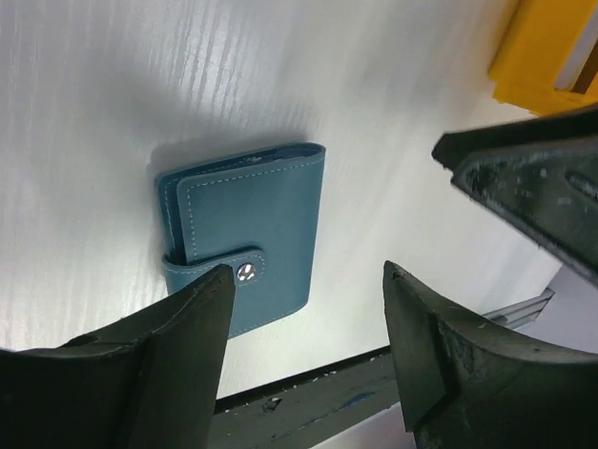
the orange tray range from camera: 9in.
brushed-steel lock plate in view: False.
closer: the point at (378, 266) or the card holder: The card holder.
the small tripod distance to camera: No small tripod in this image.
